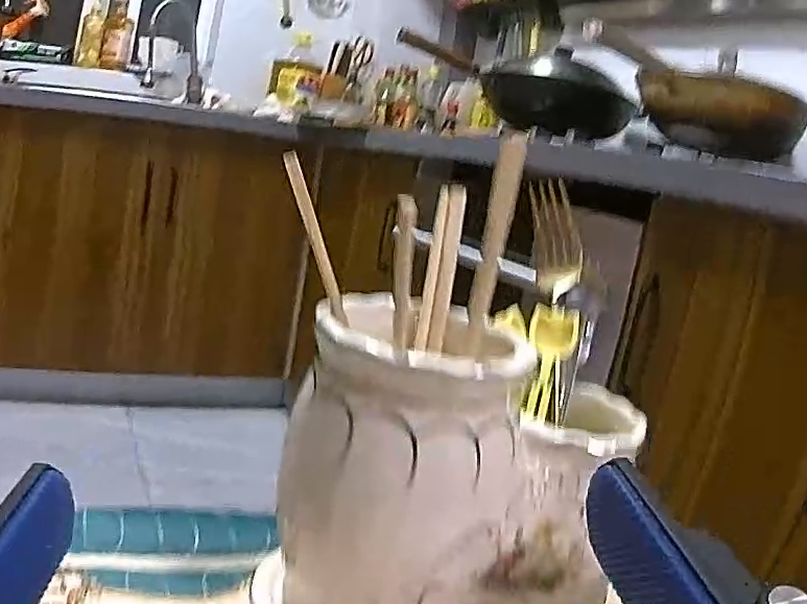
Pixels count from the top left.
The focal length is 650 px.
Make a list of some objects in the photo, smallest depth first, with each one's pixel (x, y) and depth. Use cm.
- wooden chopstick: [505, 188], 19.6 cm
- wooden chopstick: [450, 239], 27.5 cm
- yellow plastic fork: [554, 333], 30.4 cm
- black wok: [554, 93], 116.7 cm

